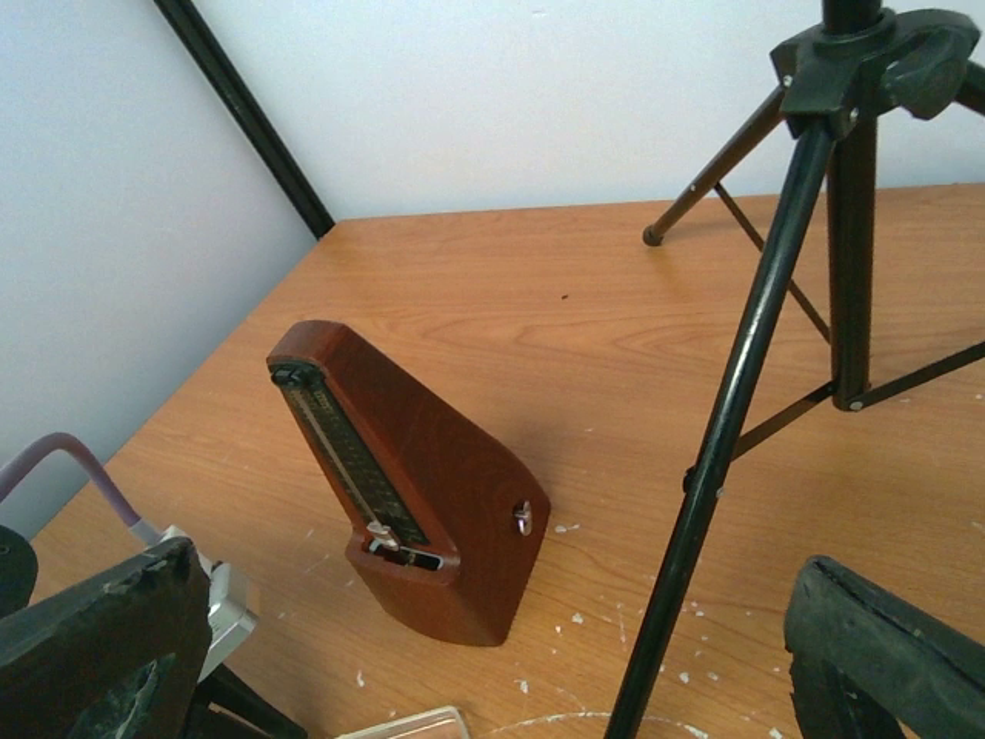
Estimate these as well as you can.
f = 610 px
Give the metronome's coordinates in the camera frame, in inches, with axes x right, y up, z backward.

(-0.9, -3.0, -12.3)

